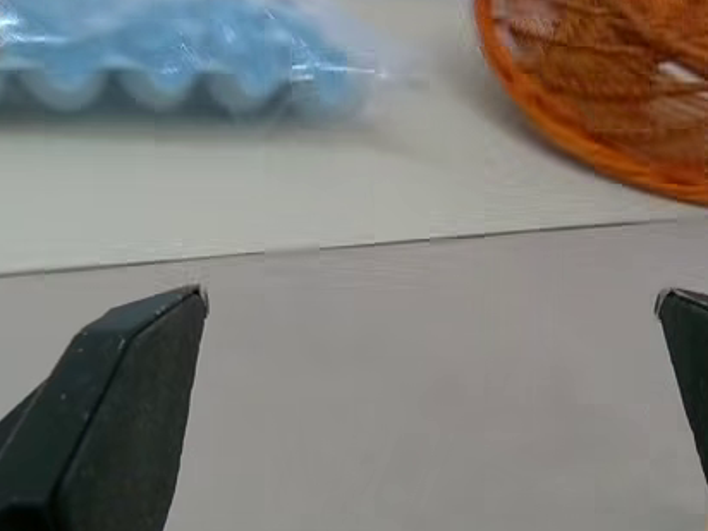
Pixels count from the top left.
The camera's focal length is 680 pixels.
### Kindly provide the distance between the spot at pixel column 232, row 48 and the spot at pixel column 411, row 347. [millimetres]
194 millimetres.

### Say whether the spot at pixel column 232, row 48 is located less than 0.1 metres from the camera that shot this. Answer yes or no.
No.

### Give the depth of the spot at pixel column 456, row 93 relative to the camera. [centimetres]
47.4 centimetres.

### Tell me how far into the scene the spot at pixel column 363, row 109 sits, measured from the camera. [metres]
0.425 metres.

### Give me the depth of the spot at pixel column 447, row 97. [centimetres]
46.8 centimetres.

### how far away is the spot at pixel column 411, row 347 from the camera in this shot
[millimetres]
255 millimetres.

